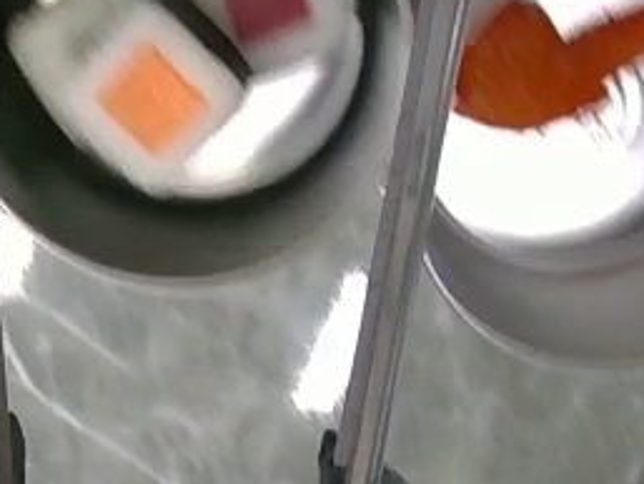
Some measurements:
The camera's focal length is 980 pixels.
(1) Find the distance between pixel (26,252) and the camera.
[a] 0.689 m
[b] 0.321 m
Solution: b
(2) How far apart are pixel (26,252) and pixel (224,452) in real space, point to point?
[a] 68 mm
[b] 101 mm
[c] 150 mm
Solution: b
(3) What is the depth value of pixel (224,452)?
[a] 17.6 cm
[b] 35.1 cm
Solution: b
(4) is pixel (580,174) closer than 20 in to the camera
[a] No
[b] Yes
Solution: b
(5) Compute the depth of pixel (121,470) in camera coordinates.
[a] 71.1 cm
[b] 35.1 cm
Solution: b
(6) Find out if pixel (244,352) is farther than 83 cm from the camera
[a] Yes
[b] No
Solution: b
